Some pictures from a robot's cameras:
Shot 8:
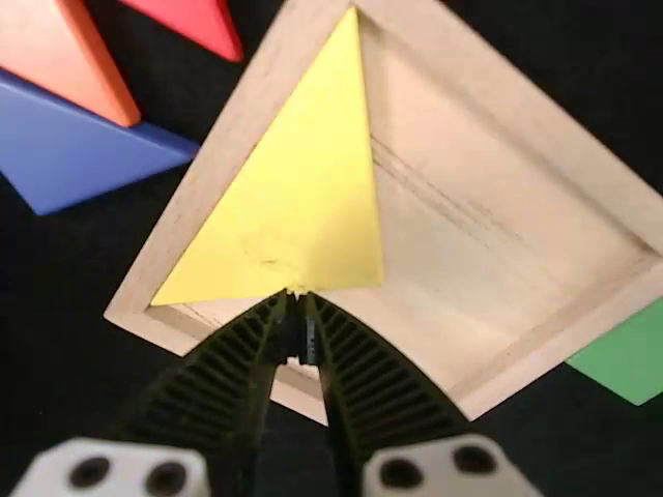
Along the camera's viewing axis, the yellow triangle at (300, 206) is 127 mm out.
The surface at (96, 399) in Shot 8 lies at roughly 176 mm from the camera.
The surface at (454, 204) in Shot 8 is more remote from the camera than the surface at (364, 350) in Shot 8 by 23 mm.
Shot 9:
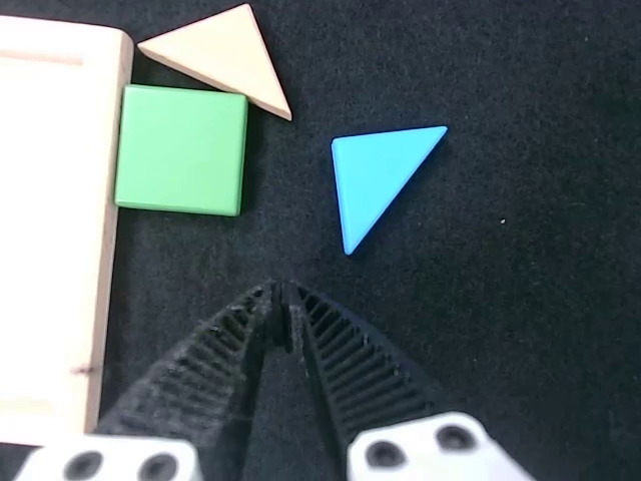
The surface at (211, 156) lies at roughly 135 mm from the camera.
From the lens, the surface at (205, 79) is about 139 mm away.
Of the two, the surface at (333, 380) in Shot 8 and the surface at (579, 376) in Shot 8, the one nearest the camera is the surface at (333, 380) in Shot 8.
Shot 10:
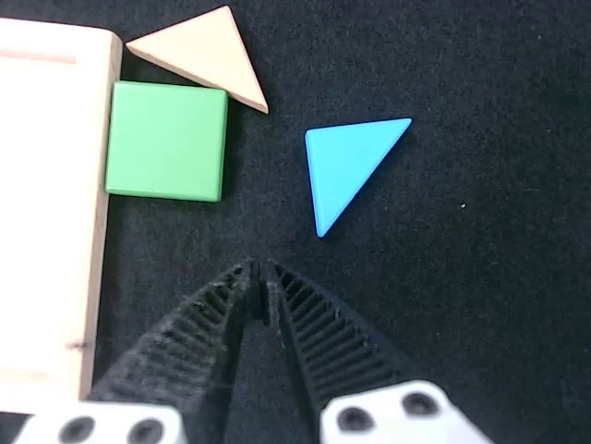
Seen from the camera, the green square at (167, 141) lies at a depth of 135 mm.
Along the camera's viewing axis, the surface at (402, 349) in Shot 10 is 143 mm out.
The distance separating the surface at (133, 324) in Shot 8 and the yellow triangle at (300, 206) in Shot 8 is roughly 71 mm.
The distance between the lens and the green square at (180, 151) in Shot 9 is 135 mm.
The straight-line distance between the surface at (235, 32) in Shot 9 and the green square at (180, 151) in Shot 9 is 39 mm.
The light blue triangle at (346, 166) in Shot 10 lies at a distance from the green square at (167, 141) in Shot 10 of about 58 mm.
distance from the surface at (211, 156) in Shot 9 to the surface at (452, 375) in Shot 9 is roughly 100 mm
